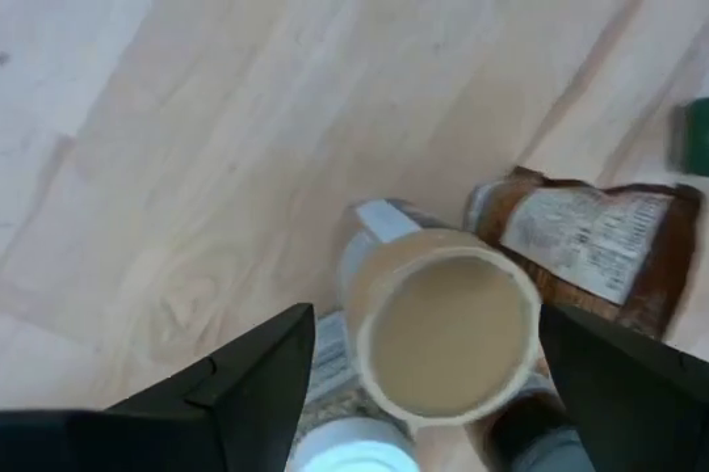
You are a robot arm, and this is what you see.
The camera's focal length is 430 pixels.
> For a viewer looking at a mirror reflection of this photo, which item sits on the right-hand side, the taco mix pouch located at (591, 243) or the tan-lidded jar located at (440, 333)?
The tan-lidded jar.
> Would you be wrong to say the taco mix pouch located at (591, 243) is in neither the centre nor the right of the picture?
Yes.
> If a scanner read this picture from top to bottom, which of the taco mix pouch located at (591, 243) or the tan-lidded jar located at (440, 333) would get scanned first?
The taco mix pouch.
